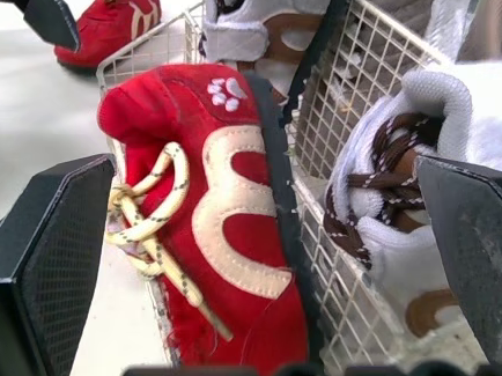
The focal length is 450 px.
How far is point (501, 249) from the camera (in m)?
0.073
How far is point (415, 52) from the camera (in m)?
0.211
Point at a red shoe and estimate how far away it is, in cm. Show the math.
Pixel: (237, 250)
Opposite edges: (114, 239), (295, 206)
Span in the image = √((295 − 114)² + (239 − 206)²) = 184 px
Physical span ≈ 7.3 cm
Distance from the camera = focal length × physical span / span in the image = 450 × 7.3 / 184 = 17.9 cm
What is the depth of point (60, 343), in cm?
7.0
